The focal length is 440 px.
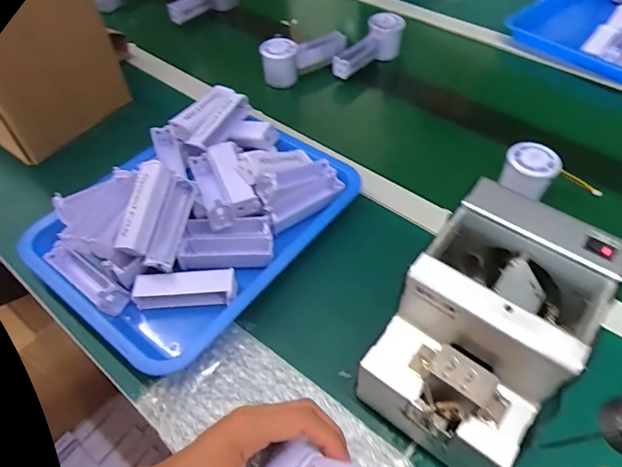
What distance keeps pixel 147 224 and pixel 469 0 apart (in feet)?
3.043

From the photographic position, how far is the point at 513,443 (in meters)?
0.305

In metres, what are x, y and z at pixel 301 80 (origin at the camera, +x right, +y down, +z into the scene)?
(-0.016, -0.264, 0.763)

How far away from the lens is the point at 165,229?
1.573 ft

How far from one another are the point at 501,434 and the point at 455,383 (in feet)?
0.156

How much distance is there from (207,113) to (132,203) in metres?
0.182

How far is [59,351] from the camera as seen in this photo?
0.867 metres

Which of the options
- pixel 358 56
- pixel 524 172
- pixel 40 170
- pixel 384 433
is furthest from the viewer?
pixel 358 56

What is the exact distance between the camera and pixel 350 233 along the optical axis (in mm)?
579

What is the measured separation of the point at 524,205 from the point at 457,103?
0.980m

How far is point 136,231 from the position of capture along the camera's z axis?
468 mm

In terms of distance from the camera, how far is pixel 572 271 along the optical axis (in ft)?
1.085

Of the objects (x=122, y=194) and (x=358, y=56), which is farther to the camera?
(x=358, y=56)

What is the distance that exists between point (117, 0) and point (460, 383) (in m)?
1.168

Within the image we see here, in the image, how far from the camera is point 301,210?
1.744ft

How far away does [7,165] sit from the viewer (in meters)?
0.638

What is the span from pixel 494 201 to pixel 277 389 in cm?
25.6

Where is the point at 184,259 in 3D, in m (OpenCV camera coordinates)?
(-0.137, 0.028, 0.478)

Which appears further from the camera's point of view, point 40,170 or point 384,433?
point 40,170

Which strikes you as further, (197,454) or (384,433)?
(384,433)

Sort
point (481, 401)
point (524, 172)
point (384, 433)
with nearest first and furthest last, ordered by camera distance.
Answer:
1. point (481, 401)
2. point (384, 433)
3. point (524, 172)

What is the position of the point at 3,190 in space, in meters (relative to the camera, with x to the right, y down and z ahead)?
(-0.439, -0.061, 0.630)

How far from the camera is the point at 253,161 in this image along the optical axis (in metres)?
0.526
